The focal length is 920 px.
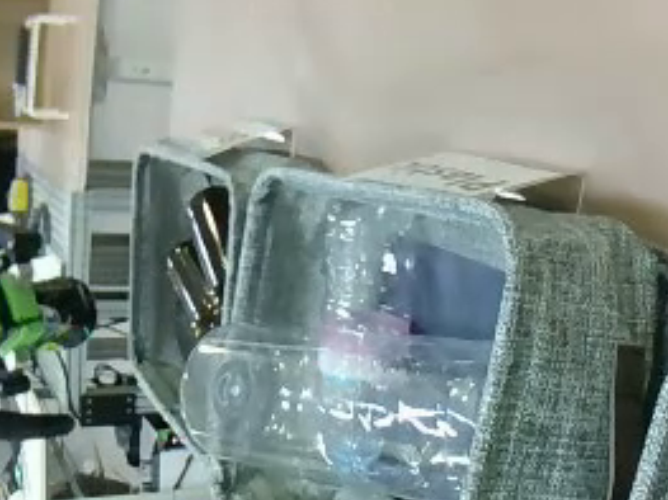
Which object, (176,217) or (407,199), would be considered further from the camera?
(176,217)

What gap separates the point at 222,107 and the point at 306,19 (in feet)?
0.631

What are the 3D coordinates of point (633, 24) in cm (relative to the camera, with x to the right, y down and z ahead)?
(13.7, -10.6, 40.2)

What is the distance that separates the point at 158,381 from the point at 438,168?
0.454 meters

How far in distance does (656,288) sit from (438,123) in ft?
0.712

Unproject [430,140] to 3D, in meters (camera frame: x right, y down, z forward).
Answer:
(0.058, -0.067, 0.556)

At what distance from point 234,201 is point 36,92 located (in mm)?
1832

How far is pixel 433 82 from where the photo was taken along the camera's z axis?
0.554 m

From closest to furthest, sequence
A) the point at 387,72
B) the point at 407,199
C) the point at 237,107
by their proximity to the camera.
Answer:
the point at 407,199
the point at 387,72
the point at 237,107

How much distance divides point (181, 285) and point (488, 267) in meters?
0.452

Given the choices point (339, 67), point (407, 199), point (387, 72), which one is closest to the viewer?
point (407, 199)

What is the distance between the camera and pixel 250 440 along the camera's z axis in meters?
0.591

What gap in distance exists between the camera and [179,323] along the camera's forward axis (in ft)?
2.986

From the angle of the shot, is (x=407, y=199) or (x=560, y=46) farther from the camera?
(x=560, y=46)

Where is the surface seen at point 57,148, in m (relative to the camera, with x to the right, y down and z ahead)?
(-0.707, -0.268, 2.290)

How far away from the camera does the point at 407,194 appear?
411 mm

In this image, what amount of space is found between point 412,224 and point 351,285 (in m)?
0.064

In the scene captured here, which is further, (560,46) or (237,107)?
(237,107)

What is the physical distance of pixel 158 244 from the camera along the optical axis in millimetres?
897

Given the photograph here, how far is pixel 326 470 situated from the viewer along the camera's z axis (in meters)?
0.577

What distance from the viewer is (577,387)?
335mm

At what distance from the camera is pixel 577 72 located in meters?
0.438

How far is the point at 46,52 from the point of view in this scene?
2273 mm
